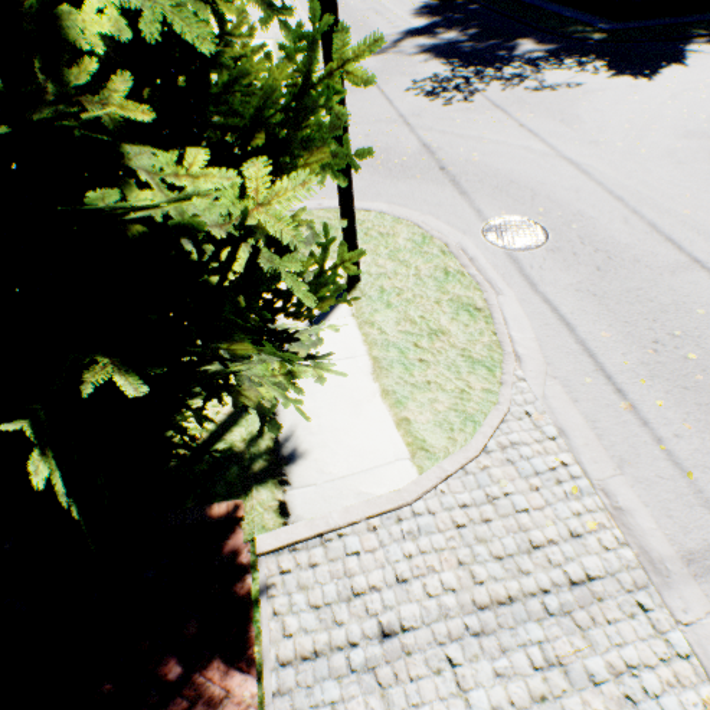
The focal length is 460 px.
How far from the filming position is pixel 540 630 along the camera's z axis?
11.9ft

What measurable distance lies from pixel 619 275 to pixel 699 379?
220 cm

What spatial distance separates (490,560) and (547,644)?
2.45 feet

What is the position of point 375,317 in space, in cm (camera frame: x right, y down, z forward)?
(30, -52, 651)

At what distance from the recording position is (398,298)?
6774mm

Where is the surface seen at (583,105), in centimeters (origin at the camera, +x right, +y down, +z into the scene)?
(622, -673, 1231)

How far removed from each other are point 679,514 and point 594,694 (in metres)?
1.88

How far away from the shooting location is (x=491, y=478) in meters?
4.61

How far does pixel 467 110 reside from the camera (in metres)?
12.6

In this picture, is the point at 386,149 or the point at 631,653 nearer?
the point at 631,653

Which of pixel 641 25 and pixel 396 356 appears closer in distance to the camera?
pixel 396 356

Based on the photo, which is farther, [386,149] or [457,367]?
[386,149]

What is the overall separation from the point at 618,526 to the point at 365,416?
2753mm

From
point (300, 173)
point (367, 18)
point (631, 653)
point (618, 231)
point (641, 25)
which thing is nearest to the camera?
point (300, 173)

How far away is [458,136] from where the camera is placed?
37.1ft

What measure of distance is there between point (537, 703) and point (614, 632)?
0.86 m

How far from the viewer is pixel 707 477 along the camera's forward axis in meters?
4.44

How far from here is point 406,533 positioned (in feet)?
14.1

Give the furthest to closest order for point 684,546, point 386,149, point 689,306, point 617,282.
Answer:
1. point 386,149
2. point 617,282
3. point 689,306
4. point 684,546

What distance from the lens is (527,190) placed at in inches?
356

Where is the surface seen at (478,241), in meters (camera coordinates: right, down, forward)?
(2.15, -1.95, 7.88)

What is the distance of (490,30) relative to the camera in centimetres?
1944

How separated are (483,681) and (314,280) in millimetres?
3347
